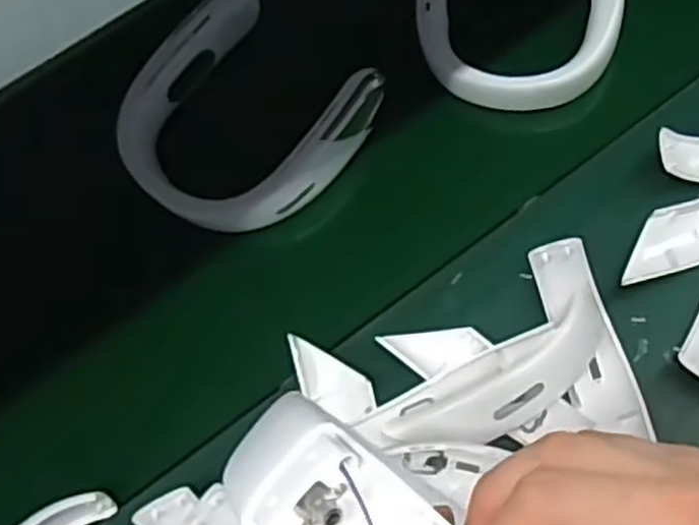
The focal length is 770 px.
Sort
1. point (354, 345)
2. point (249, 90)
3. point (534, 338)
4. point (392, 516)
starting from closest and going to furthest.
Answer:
point (392, 516) → point (534, 338) → point (354, 345) → point (249, 90)

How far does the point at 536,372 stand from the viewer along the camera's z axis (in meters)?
0.552

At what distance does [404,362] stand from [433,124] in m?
0.259

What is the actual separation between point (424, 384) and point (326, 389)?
7.5 cm

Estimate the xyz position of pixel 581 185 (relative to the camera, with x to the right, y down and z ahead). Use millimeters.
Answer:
(198, -65, 629)

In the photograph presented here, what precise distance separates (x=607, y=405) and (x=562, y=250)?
4.78 inches

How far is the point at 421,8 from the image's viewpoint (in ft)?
2.262

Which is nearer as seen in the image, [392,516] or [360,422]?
[392,516]

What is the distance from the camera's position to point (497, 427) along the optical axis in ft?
1.819

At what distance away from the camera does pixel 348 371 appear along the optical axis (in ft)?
2.028

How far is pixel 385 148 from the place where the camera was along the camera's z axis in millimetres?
761

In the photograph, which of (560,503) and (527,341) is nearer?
(560,503)

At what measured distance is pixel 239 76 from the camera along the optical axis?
0.875m

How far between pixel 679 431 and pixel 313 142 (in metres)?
0.376

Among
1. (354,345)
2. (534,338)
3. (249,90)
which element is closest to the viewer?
(534,338)

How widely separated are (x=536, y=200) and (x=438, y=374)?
0.575 feet

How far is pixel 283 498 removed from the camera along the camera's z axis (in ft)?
0.826

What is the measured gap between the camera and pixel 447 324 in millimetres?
616

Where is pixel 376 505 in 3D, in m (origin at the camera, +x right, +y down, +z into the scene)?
(0.010, 0.075, 0.248)

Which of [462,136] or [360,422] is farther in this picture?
[462,136]

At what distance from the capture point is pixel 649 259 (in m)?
0.579

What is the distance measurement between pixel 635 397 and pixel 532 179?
0.272 m

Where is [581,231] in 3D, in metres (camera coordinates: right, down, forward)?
(0.192, -0.025, 0.611)
